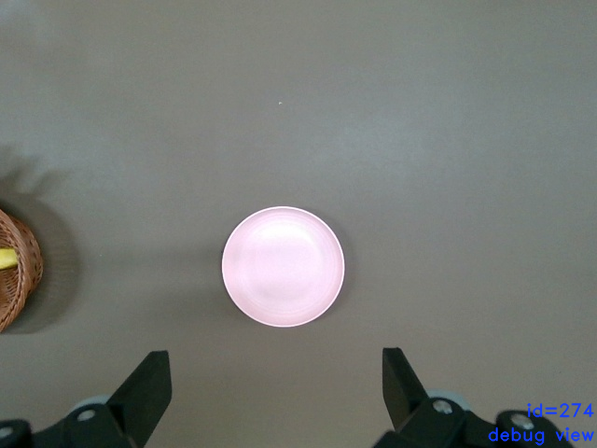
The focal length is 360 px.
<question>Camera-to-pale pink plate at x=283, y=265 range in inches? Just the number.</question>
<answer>23.4</answer>
